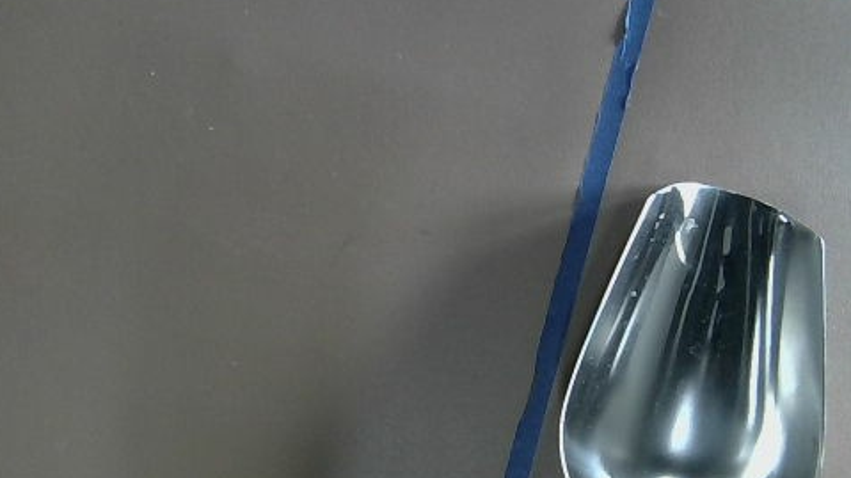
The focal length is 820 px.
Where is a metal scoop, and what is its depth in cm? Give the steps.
Position in the image: (691, 420)
Edges: (562, 447), (821, 447)
Size in pixels = 821 − 562 = 259 px
Actual size ≈ 9.5 cm
Distance = focal length × actual size ÷ size in pixels = 820 × 9.5 ÷ 259 = 30.1 cm
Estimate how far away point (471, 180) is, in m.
0.335
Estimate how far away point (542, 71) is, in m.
0.330
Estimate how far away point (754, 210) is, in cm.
31.7
